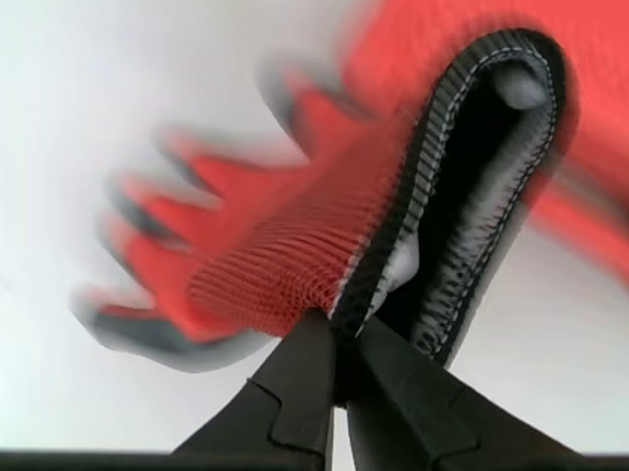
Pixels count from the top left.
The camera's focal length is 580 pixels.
Is the spot at [303, 464] farther from the camera than the spot at [11, 35]? Answer yes or no.
no
distance from camera to the spot at [198, 402] (cm)? Number only.
28.2
What is the distance between the spot at [269, 35] and the spot at [174, 3], measured point to point (cm)? Number only.
5.1
I'd like the distance from the camera to the spot at [269, 35]. [cm] Number only.
29.3
What's the distance to the spot at [270, 128] from the camera position (cm)? Number only.
29.1
What's the distance to the spot at [15, 129] from the camera position (cm)? Number only.
28.5
how far away is the spot at [174, 3] from the camera in this shot
[cm] Number only.
29.1
